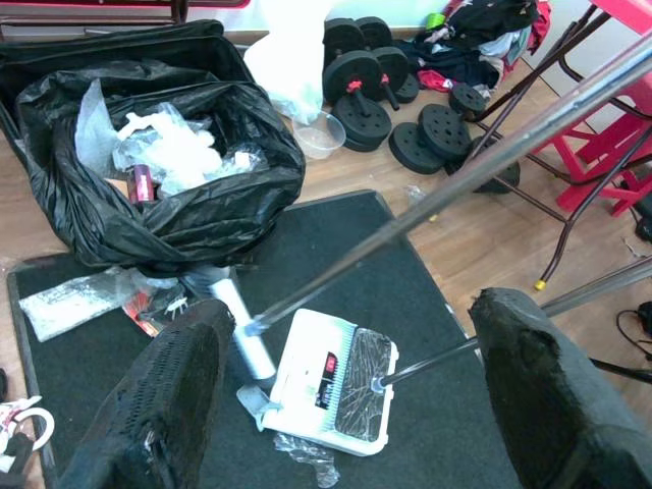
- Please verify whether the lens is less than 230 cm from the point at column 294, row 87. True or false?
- true
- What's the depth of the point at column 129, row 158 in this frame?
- approximately 84.2 cm
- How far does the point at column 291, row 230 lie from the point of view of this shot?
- approximately 109.4 cm
